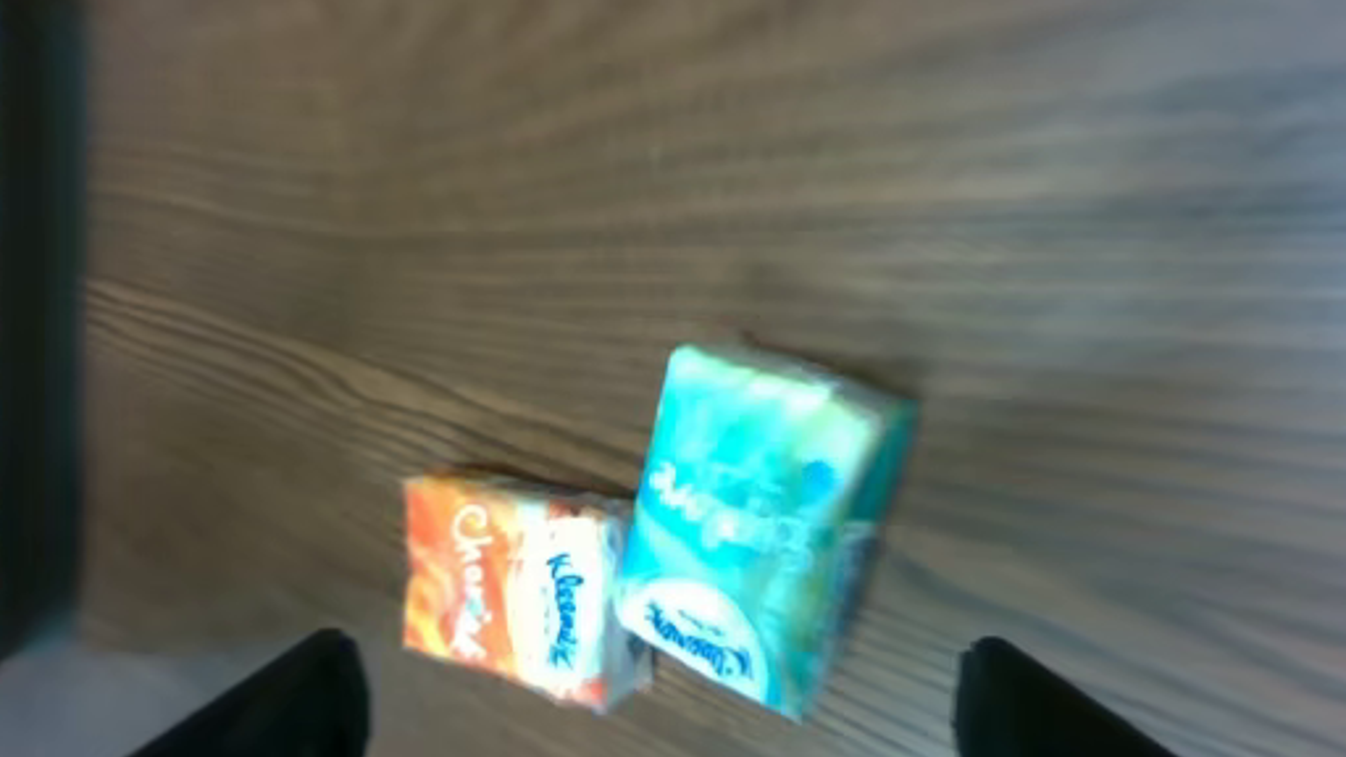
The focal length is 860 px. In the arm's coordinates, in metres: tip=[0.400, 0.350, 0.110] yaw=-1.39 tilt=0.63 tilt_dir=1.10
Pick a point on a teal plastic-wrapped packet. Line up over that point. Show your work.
Teal plastic-wrapped packet: pixel (776, 456)
Spot straight below the gripper: (925, 490)
Error right in the image ≈ -0.024 m
Error up in the image ≈ 0.011 m
Image right, in the arm's axes = (cos(yaw), sin(yaw)) = (cos(-1.39), sin(-1.39)) = (0.180, -0.984)
Image up, in the arm's axes = (-sin(yaw), cos(yaw)) = (0.984, 0.180)
Move = error right × image right + error up × image up = -0.024 × (0.180, -0.984) + 0.011 × (0.984, 0.180) = (0.007, 0.026) m
Target = tip + move = (0.400, 0.350) + (0.007, 0.026) = (0.407, 0.376) m
Length of the move = √(0.007² + 0.026²) = 0.027 m
Lined up to begin with (within 0.02 m)? 0.027 ≥ 0.02, so no
